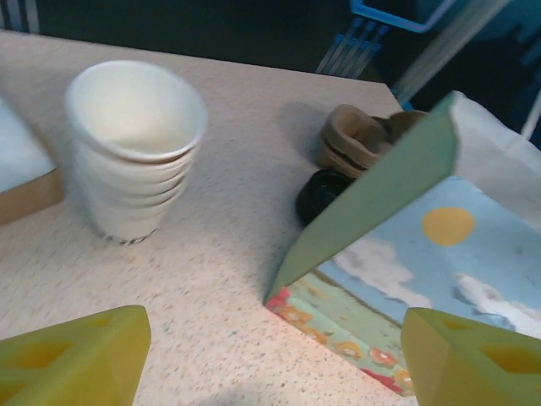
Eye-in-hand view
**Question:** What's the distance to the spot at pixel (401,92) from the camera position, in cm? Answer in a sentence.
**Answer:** The depth of the spot at pixel (401,92) is 84.0 centimetres.

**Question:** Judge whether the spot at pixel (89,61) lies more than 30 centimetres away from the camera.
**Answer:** yes

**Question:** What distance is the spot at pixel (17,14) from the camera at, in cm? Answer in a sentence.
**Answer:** Along the camera's viewing axis, the spot at pixel (17,14) is 41.7 centimetres out.

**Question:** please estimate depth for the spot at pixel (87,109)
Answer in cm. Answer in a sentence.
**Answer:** From the lens, the spot at pixel (87,109) is about 22.1 centimetres away.

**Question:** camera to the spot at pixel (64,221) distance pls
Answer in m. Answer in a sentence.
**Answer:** From where the picture was taken, the spot at pixel (64,221) is about 0.337 metres away.

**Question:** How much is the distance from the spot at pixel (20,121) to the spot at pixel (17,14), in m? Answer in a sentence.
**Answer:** The real-world distance between the spot at pixel (20,121) and the spot at pixel (17,14) is approximately 0.189 metres.

